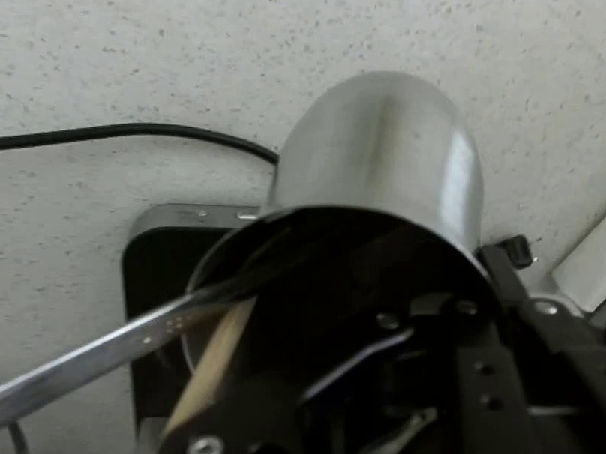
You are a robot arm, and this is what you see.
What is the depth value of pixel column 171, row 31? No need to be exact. 31 cm
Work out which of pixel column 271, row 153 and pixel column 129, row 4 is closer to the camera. pixel column 129, row 4
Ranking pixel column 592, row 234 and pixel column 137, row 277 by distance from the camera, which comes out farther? pixel column 592, row 234
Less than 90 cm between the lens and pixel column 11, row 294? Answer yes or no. yes
